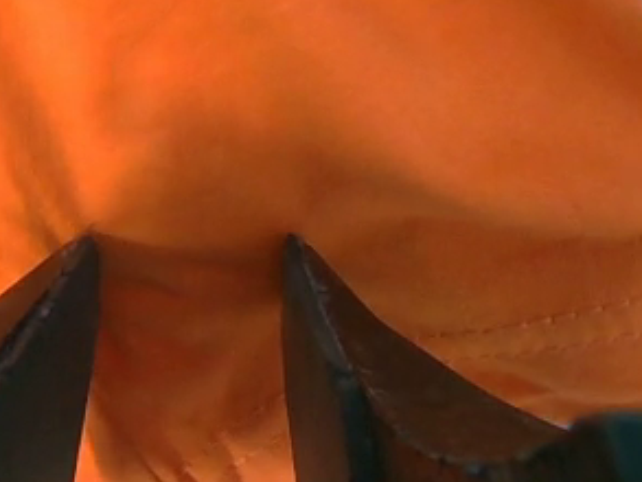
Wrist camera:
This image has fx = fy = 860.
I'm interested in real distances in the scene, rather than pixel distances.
How far is the point at column 632, row 469 to the point at column 413, row 239?
=> Approximately 113 millimetres.
What is the depth value of the point at column 156, row 99?
=> Approximately 135 millimetres.
What depth does the camera see the point at column 51, row 145 at?
=> Approximately 142 millimetres.
How long would a straight line from the point at column 51, row 145 to the point at column 172, row 356 be?
=> Approximately 44 millimetres.
Taking the point at column 632, row 469 as the reference, how far behind it is the point at column 557, row 345 in depth?
=> Approximately 118 millimetres.
